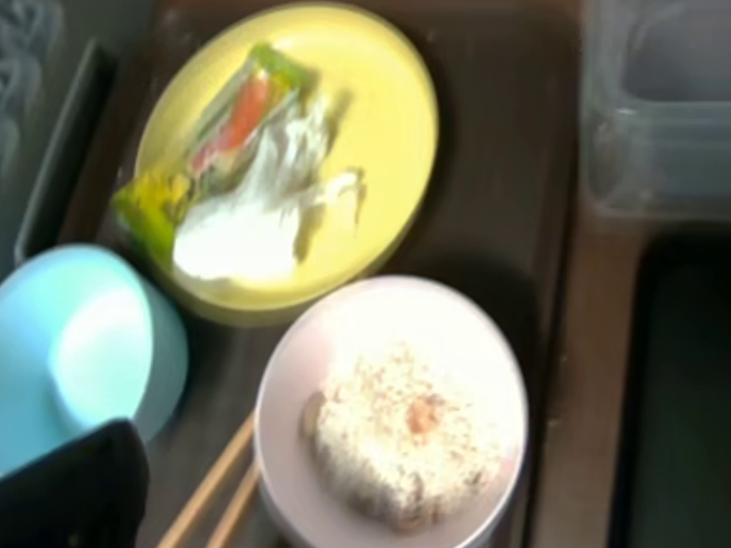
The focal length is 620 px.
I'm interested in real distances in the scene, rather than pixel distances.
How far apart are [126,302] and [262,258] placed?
8.9 cm

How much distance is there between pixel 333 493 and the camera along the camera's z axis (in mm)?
298

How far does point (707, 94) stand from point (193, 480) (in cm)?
33.2

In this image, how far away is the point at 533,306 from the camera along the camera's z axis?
0.30 metres

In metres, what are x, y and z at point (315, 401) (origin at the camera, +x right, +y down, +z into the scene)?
(-0.023, 0.062, 0.311)

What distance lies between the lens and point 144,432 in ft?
1.10

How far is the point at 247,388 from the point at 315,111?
161 millimetres

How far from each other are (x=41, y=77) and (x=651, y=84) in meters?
0.35

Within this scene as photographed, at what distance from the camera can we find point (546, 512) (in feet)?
0.91

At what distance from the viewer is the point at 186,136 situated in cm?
37.8

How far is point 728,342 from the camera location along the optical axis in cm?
26.3

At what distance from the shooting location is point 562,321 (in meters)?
0.29

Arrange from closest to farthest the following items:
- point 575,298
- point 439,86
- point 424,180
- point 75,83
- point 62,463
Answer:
1. point 62,463
2. point 575,298
3. point 424,180
4. point 439,86
5. point 75,83

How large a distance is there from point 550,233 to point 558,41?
0.11 meters

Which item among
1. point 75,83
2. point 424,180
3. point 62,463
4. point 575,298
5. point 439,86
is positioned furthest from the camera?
point 75,83

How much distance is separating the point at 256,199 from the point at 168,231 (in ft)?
0.17

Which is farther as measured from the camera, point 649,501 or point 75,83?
point 75,83

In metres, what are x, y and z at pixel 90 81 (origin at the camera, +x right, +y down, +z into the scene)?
(-0.175, -0.124, 0.414)

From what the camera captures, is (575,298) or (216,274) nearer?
(575,298)

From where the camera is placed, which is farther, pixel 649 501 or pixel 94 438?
pixel 649 501

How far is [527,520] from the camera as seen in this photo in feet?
0.91

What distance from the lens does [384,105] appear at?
0.35 m

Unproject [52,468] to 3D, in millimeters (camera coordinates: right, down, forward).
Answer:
(-38, 24, 82)
